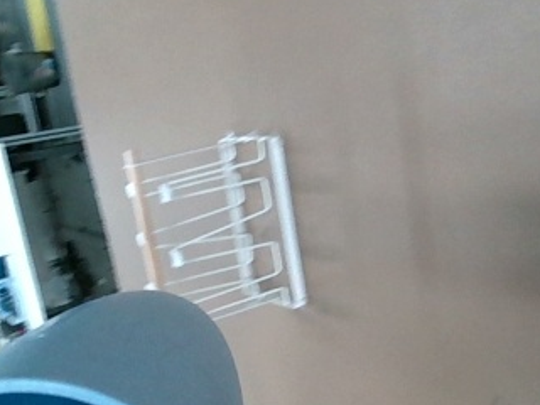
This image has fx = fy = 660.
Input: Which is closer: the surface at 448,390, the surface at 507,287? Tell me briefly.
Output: The surface at 507,287 sits closer.
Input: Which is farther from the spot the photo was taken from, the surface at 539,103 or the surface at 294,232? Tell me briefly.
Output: The surface at 294,232 is the more distant one.
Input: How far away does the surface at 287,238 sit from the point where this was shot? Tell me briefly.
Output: Approximately 856 millimeters.
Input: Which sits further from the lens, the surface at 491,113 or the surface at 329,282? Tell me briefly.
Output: That would be the surface at 329,282.
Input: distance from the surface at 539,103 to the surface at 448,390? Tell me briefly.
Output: Roughly 318 millimeters.
